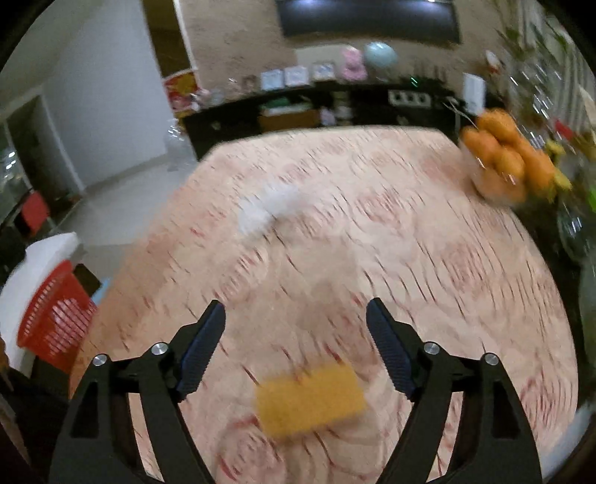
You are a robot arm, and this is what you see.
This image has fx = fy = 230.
**How much farther away does the crumpled white tissue at pixel [266, 207] sit than the yellow-orange scrap at pixel [311, 398]?**
5.7 inches

**How much farther away does the point at [368, 121] sit than the rose-patterned tabletop at pixel [428, 261]?**
33.4 inches

**How much farther away does the point at [264, 134] sit than the point at [440, 249]?**
43.1 inches

**How much farther away does the point at [322, 59] sit than the point at [417, 359]?**
44.2 inches

